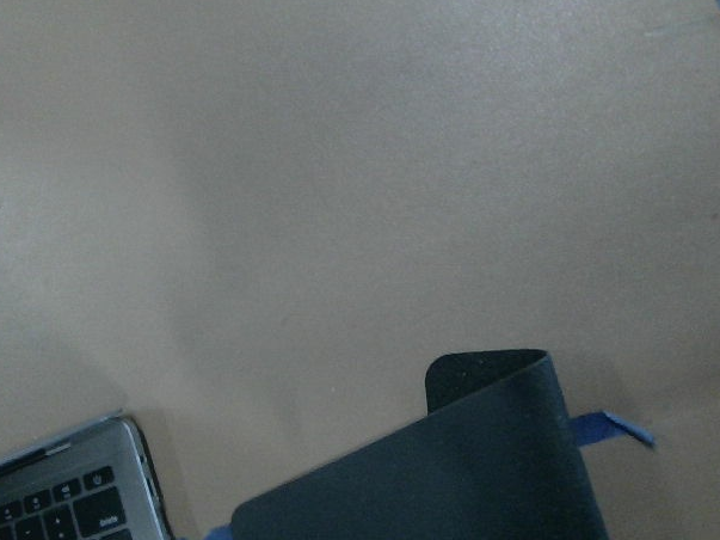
Find a black flexible mat. Give the pixel, then the depth in centimeters. It may not be in the frame, in which case answer null.
=> x=462, y=488, 19.4 cm
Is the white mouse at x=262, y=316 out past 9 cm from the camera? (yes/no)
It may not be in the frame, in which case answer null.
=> null
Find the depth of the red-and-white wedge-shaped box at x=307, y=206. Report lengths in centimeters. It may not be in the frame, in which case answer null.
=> null
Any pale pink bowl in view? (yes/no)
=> No
At what distance from the camera does the spot at pixel x=28, y=126 appear (centimeters)?
=> Approx. 28.3 cm
